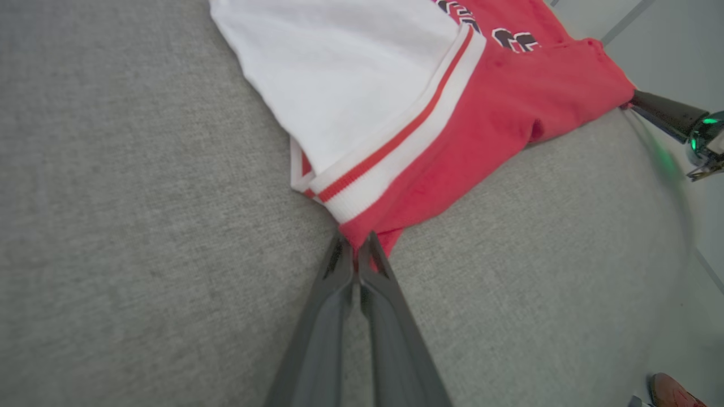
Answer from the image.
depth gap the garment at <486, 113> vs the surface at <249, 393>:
7.8 cm
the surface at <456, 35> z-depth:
15.2 cm
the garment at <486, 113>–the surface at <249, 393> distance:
16.8 cm
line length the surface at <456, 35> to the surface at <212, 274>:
17.0 cm
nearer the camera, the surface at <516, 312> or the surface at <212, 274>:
the surface at <212, 274>
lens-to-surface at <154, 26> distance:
11.2 cm
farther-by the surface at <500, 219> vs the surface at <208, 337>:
7.0 cm
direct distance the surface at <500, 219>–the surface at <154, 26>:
18.6 cm
